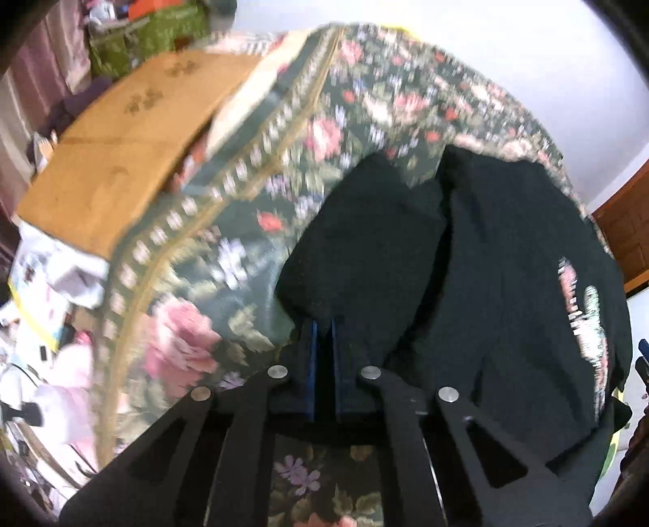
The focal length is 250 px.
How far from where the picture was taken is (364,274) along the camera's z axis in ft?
0.454

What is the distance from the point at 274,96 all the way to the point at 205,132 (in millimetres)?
115

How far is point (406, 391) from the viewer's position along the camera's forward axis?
63 mm

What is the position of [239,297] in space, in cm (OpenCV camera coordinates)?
(-5.1, 2.1, 14.1)

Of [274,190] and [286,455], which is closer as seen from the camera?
[286,455]

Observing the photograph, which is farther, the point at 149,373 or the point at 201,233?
the point at 201,233

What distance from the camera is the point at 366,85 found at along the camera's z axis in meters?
0.343

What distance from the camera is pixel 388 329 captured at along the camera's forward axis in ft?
0.391

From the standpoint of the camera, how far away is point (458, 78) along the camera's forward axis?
1.342ft

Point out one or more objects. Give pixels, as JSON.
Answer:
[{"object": "cardboard box", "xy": [122, 154]}]

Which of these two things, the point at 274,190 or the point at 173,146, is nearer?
the point at 274,190

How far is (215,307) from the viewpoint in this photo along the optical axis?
0.135 metres

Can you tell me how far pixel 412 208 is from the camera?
16.7 centimetres

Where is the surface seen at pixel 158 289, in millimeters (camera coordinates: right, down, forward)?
(-101, 17, 126)

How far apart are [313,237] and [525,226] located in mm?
160

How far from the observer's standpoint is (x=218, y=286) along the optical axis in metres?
0.138

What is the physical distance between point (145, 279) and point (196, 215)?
61 millimetres

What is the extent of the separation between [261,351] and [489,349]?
0.435ft
